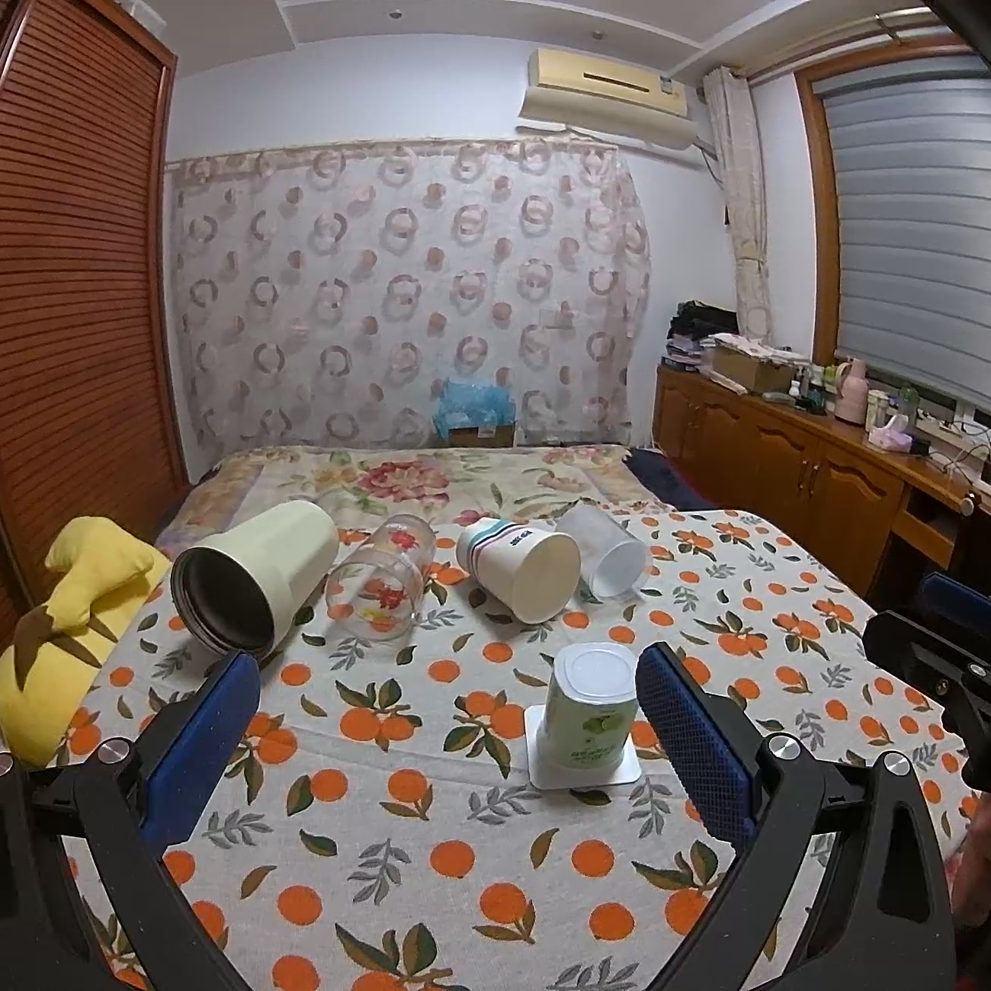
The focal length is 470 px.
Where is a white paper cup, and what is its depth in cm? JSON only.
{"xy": [532, 569], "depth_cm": 32.9}
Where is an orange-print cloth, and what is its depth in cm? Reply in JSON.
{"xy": [375, 841], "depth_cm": 18.9}
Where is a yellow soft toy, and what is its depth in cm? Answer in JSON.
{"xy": [70, 634], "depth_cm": 41.5}
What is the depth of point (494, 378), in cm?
220.5
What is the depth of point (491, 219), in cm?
186.6
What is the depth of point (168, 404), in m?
1.19
